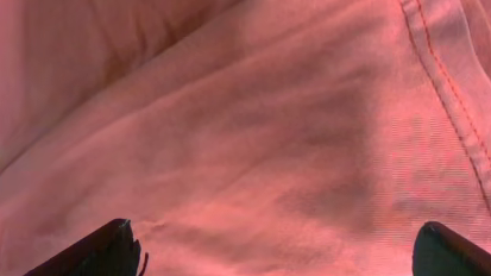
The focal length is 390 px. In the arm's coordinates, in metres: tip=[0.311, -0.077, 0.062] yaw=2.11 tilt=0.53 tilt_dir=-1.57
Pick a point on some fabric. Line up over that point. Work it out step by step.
Fabric: pixel (208, 62)
Where the gripper would land: (354, 158)
Error right in the image: about -0.072 m
Error up in the image: about 0.036 m
Image right, in the arm's axes = (cos(yaw), sin(yaw)) = (cos(2.11), sin(2.11)) = (-0.513, 0.858)
Image up, in the arm's axes = (-sin(yaw), cos(yaw)) = (-0.858, -0.513)
Move = error right * image right + error up * image up = -0.072 * (-0.513, 0.858) + 0.036 * (-0.858, -0.513) = (0.006, -0.080) m
Goal = tip + move = (0.311, -0.077) + (0.006, -0.080) = (0.317, -0.157) m
Length of the move = sqrt(0.006^2 + (-0.080)^2) = 0.080 m
Already lined up (within 0.02 m)? 0.080 >= 0.02, so no
